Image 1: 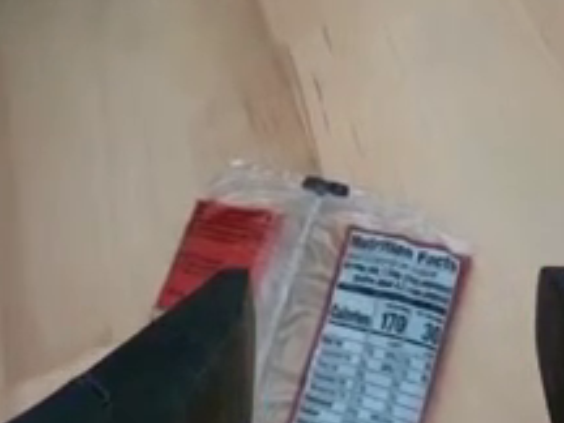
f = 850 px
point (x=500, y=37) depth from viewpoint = 30.0 cm
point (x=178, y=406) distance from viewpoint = 7.0 cm
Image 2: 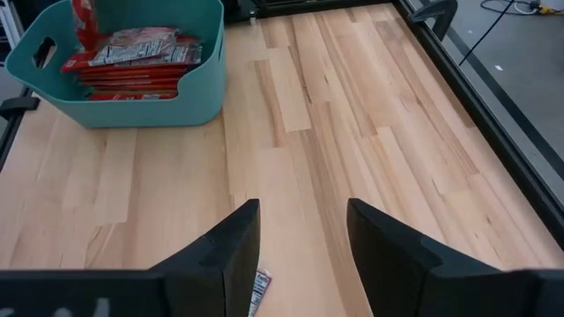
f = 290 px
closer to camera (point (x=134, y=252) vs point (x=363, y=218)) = point (x=363, y=218)
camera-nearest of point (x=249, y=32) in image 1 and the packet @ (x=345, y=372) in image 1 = the packet @ (x=345, y=372) in image 1
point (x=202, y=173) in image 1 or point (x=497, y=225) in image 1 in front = point (x=497, y=225) in image 1
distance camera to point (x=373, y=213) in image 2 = 9.0 cm
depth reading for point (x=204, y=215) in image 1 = 31.6 cm
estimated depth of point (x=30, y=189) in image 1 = 35.8 cm
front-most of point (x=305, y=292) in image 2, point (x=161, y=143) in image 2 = point (x=305, y=292) in image 2
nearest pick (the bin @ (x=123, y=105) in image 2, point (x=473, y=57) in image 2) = the bin @ (x=123, y=105) in image 2
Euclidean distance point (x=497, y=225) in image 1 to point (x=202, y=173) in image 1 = 11.6 cm
